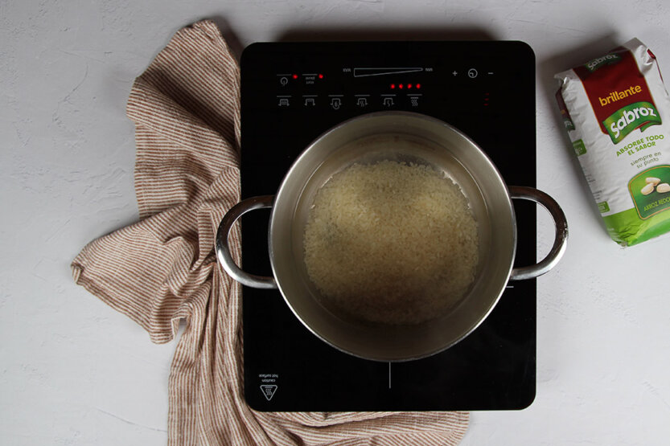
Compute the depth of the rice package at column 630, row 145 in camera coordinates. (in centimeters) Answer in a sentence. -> The distance from the camera to the rice package at column 630, row 145 is 61.3 cm.
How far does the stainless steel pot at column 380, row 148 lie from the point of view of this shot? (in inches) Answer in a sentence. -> In this image, the depth of the stainless steel pot at column 380, row 148 is roughly 24.1 in.
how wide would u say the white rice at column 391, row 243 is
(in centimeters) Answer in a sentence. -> The white rice at column 391, row 243 measures 16.2 cm across.
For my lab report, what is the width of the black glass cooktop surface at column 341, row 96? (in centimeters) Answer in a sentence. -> From the image, the width of the black glass cooktop surface at column 341, row 96 is estimated at 28.3 cm.
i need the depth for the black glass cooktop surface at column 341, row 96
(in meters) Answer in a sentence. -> The estimated depth of the black glass cooktop surface at column 341, row 96 from the camera is 0.617 m.
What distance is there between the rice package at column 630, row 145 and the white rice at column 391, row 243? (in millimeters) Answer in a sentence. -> The distance separating the rice package at column 630, row 145 and the white rice at column 391, row 243 is roughly 250 mm.
